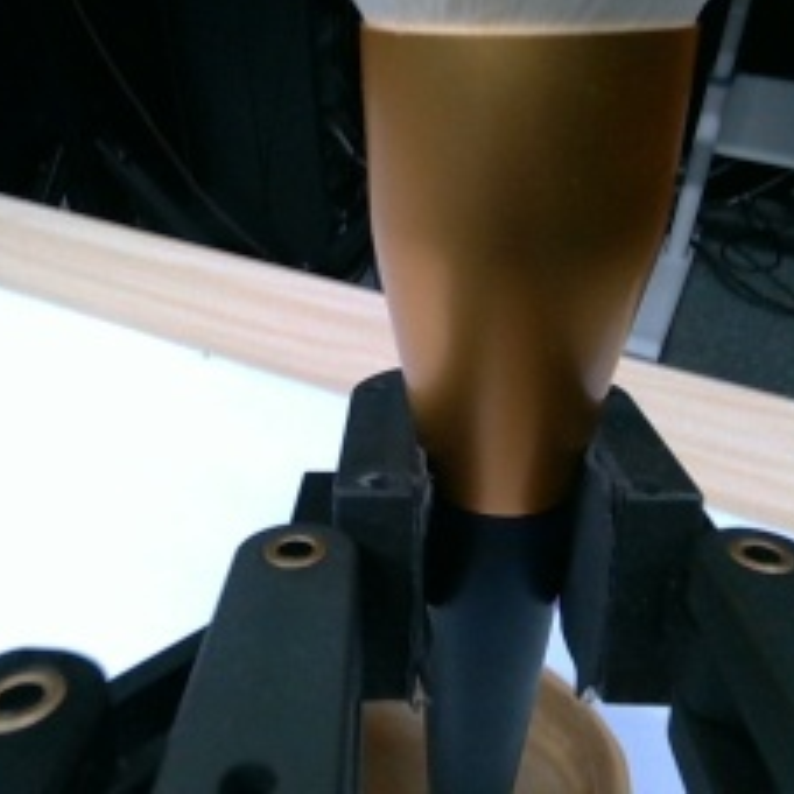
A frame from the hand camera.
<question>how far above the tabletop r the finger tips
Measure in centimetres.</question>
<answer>14</answer>
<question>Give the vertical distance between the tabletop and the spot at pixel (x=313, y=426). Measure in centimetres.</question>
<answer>0</answer>
